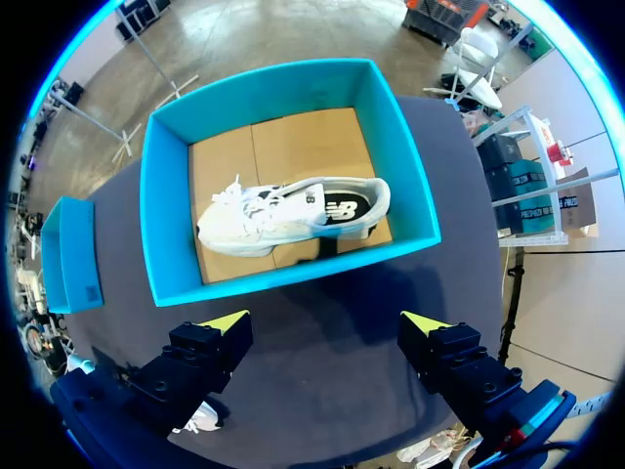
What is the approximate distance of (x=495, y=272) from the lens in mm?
387

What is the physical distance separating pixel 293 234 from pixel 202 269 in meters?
0.210

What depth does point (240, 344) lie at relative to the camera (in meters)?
0.092

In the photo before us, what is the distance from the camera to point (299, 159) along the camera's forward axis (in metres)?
0.349

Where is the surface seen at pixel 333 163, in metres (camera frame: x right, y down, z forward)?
(0.013, -0.139, 0.355)

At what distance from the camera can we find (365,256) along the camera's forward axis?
0.718 ft

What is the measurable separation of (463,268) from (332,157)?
35.7 cm

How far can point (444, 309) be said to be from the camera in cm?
36.7

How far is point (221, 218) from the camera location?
27.1 centimetres

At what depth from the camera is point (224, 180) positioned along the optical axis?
0.334 metres

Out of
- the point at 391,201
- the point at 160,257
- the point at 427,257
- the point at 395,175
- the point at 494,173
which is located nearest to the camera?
the point at 160,257

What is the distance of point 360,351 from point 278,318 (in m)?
0.168

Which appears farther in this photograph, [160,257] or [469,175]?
[469,175]

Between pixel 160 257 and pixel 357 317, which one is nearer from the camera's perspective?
pixel 160 257

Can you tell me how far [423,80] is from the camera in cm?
125.3

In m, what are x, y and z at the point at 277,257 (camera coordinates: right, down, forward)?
(-0.083, 0.029, 0.343)

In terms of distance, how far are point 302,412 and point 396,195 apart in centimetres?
47.8

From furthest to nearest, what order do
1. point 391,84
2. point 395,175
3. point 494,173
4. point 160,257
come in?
1. point 391,84
2. point 494,173
3. point 395,175
4. point 160,257

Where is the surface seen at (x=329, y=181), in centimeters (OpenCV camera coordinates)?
(0.4, -7.7, 26.3)

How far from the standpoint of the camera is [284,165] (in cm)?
34.7

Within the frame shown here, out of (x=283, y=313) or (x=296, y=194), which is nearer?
(x=296, y=194)

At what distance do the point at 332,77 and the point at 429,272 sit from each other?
39.5cm

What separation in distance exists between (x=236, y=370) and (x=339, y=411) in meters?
0.241
